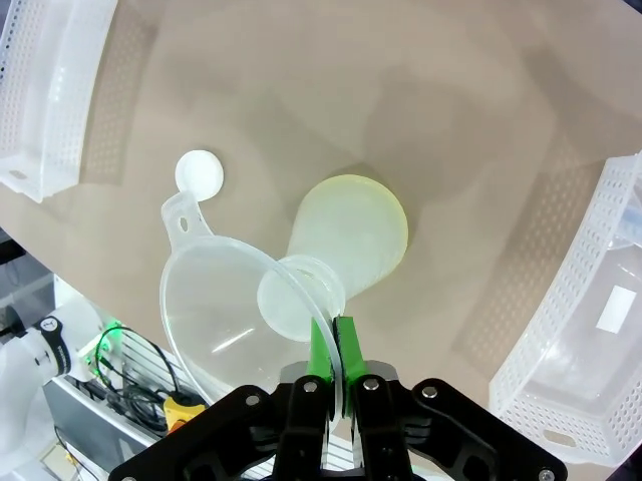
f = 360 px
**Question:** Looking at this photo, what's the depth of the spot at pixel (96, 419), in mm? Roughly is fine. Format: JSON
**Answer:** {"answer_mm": 712}

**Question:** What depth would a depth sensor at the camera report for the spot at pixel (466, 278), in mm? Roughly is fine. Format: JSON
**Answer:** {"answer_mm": 325}

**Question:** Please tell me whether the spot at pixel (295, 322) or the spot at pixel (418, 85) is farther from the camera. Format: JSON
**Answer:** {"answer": "spot at pixel (418, 85)"}

